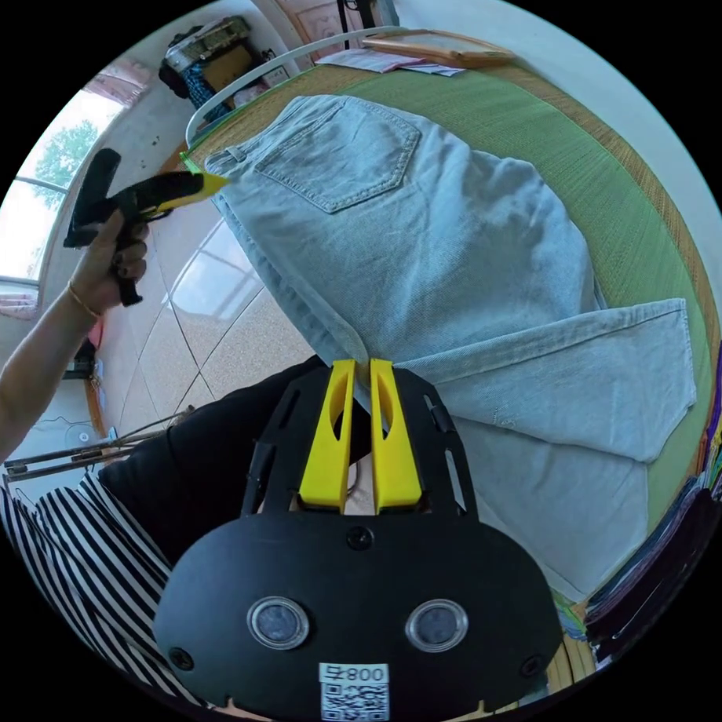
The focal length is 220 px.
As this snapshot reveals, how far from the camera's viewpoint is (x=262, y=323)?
40.66 inches

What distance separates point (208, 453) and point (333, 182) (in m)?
0.412

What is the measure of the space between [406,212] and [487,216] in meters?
0.105

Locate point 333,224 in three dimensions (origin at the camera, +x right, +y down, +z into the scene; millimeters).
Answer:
(-37, -180, 262)

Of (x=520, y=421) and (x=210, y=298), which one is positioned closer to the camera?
(x=520, y=421)

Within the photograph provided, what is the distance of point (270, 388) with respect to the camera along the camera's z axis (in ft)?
0.974

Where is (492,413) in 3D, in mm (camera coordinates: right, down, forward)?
(149, 59, 220)

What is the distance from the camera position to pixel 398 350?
0.238m

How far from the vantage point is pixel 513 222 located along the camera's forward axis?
0.214 m

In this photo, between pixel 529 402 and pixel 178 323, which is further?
pixel 178 323

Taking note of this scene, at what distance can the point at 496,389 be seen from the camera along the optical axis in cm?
22.1

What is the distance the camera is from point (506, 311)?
0.735ft

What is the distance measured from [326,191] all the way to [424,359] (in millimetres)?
276

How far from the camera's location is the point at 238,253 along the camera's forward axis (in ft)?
3.705

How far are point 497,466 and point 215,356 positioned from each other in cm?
133.6

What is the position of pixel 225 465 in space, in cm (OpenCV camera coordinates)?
(-17.1, 13.0, 22.9)

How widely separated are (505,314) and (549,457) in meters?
0.197

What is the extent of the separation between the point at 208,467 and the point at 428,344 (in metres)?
0.304

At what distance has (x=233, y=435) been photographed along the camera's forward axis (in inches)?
9.65

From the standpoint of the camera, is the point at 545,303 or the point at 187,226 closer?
the point at 545,303

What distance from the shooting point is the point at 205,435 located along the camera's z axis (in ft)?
0.766
